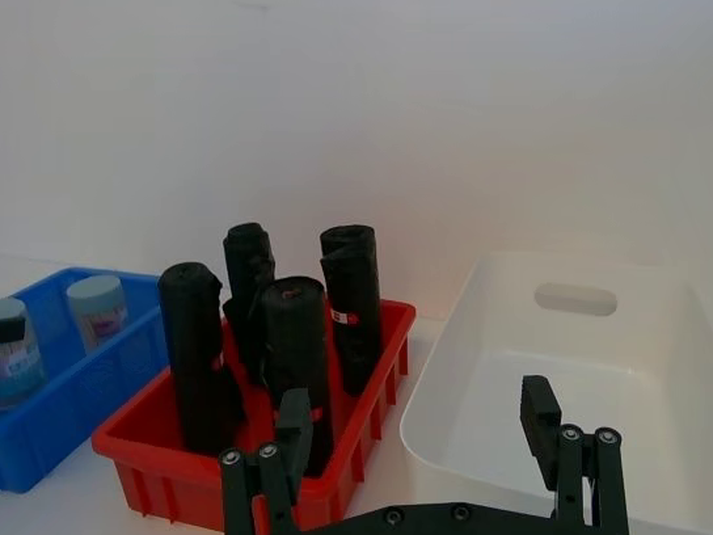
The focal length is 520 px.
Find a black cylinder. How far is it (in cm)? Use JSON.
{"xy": [210, 404], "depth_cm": 39.6}
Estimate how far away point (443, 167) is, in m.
0.553
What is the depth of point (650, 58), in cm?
45.9
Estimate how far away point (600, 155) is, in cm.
50.3
